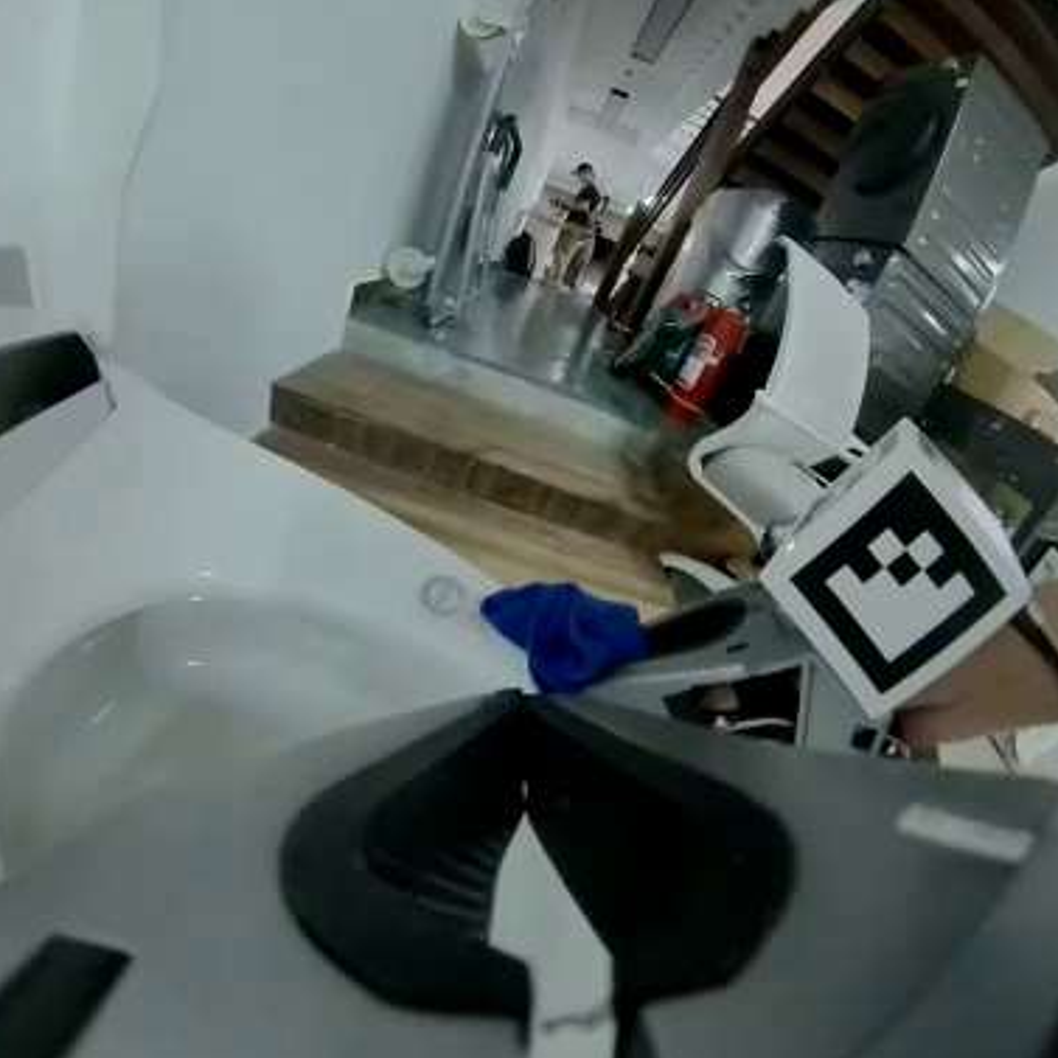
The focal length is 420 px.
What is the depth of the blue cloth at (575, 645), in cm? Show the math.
True size ≈ 5.5 cm
Edges: (544, 584), (592, 679)
Size in the image = √((592 − 544)² + (679 − 584)²) = 106 px
Distance = focal length × true size / size in the image = 420 × 5.5 / 106 = 21.8 cm
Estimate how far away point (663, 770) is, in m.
0.064
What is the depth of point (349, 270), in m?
1.038
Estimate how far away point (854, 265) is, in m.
1.128
